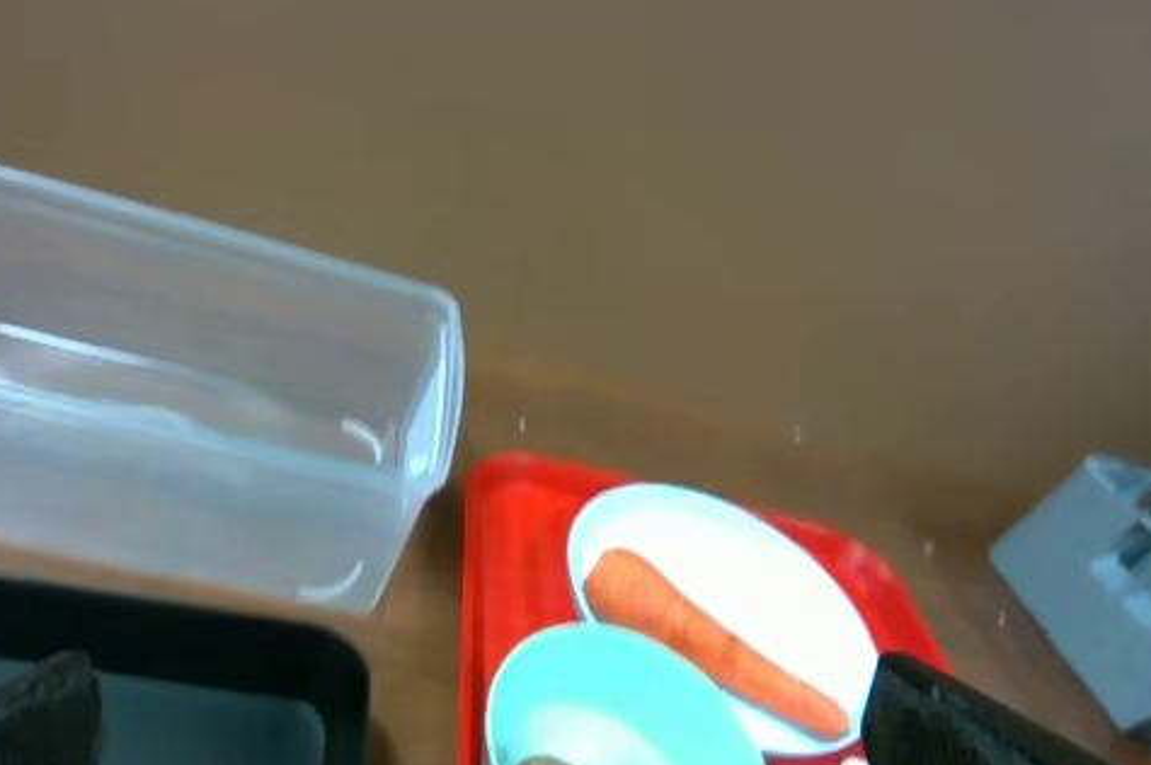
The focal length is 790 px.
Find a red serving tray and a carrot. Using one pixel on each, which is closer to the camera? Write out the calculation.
Red serving tray: pixel (529, 492), depth ≈ 49.1 cm
Carrot: pixel (638, 601), depth ≈ 39.0 cm
Compare the depths: 39.0 < 49.1
Answer: carrot
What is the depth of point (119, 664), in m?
0.310
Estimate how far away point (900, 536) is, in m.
0.585
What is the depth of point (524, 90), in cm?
53.4
